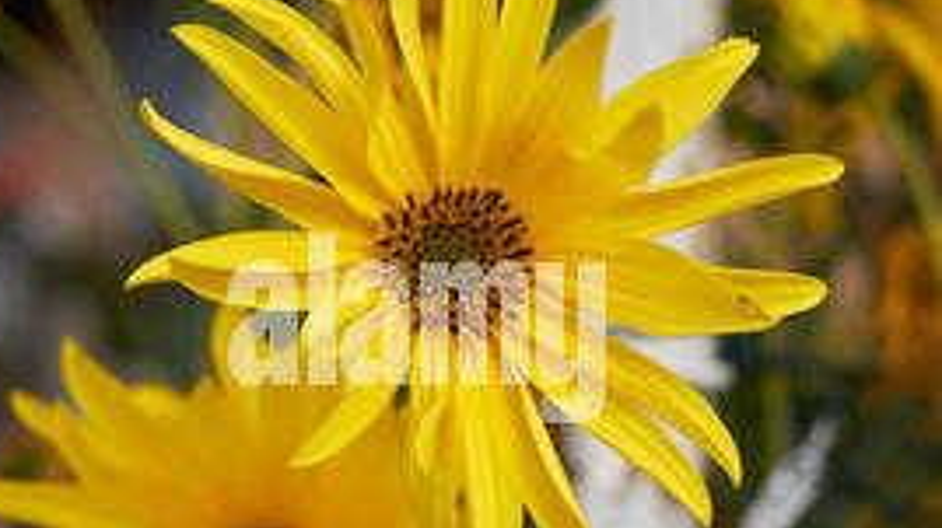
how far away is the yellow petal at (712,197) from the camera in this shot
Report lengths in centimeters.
22.2 cm.
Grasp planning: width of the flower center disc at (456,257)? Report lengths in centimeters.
Around 1.6 cm across.
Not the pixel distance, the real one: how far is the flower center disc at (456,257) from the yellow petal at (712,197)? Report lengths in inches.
Approximately 1.1 in.
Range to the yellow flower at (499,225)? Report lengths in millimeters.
That's 232 mm.
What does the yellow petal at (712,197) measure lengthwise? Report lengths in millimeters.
30 mm or so.
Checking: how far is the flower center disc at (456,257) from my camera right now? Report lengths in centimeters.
Maybe 22.6 cm.
